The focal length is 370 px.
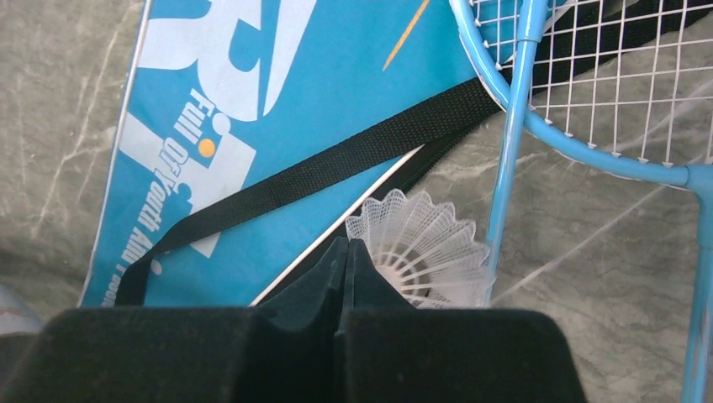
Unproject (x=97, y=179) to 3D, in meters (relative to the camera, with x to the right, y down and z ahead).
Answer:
(-0.216, -0.017, 0.294)

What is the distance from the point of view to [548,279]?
182mm

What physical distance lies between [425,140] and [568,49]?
68 mm

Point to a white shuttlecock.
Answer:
(425, 243)

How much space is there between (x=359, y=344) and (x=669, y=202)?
0.183 meters

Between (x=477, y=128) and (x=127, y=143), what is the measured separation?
0.741ft

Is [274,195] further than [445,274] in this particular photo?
Yes

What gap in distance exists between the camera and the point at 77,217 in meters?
0.314

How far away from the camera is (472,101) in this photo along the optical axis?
165mm

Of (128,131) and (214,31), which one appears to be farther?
(128,131)

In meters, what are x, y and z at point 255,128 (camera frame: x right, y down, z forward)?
(-0.063, -0.042, 0.213)

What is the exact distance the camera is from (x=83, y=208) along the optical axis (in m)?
0.308

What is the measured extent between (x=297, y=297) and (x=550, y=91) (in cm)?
14.6

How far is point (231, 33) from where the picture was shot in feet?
0.668

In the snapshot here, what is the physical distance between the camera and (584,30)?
0.140 meters

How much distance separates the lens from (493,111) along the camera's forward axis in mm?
166

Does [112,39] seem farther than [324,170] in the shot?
Yes

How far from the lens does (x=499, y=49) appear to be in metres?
0.152
